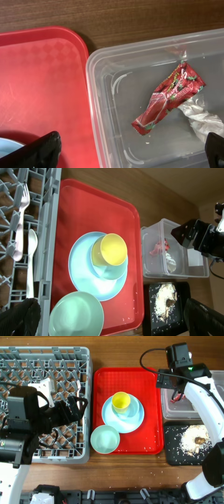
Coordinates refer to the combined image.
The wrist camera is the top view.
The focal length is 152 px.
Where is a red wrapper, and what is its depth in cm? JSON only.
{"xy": [168, 99], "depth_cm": 24.1}
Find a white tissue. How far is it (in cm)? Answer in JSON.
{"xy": [202, 118], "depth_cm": 23.6}
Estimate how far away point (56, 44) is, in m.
0.24
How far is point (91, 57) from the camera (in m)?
0.14
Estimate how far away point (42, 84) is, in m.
0.23
